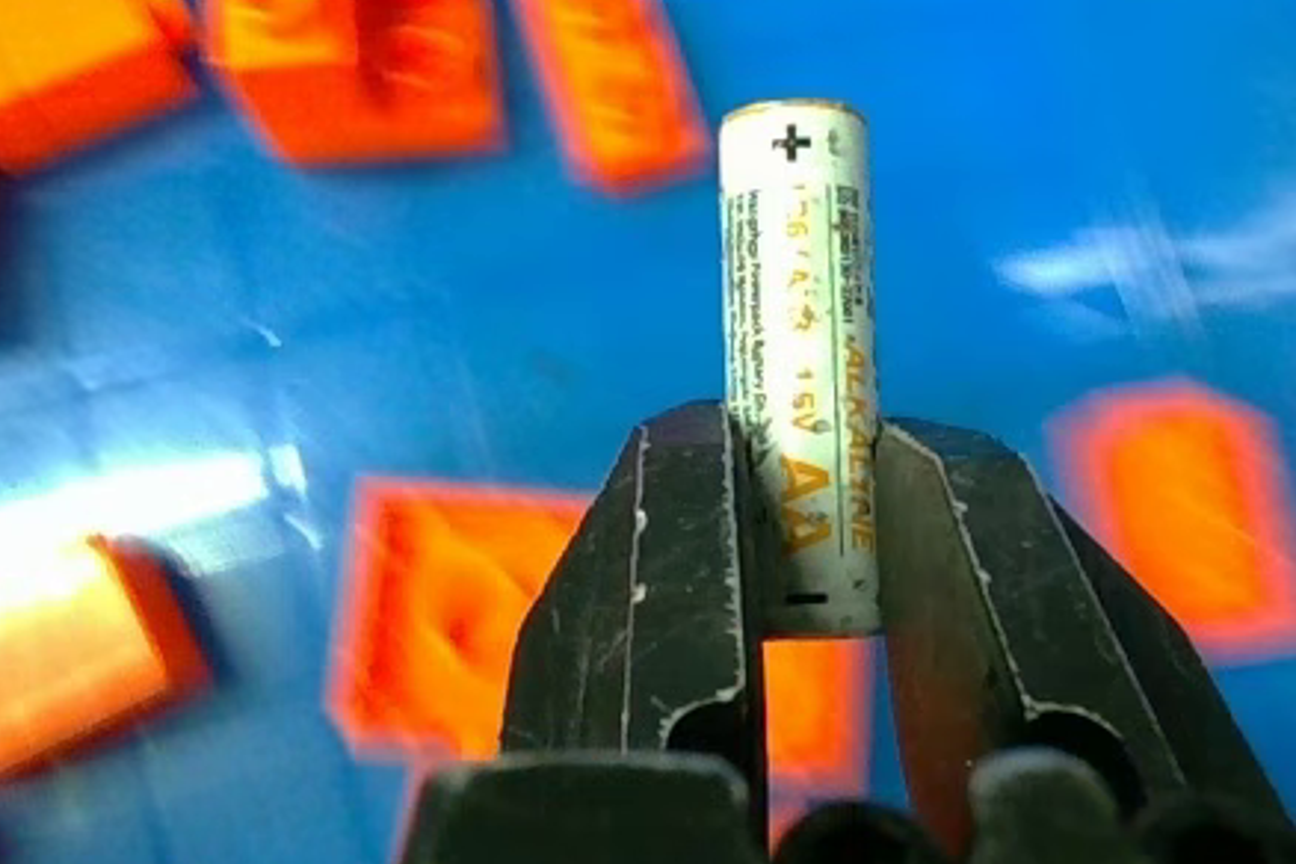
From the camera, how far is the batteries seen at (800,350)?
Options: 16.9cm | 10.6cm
10.6cm
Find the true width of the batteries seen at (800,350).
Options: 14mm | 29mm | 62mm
14mm
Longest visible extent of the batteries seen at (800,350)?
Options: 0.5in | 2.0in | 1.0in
2.0in
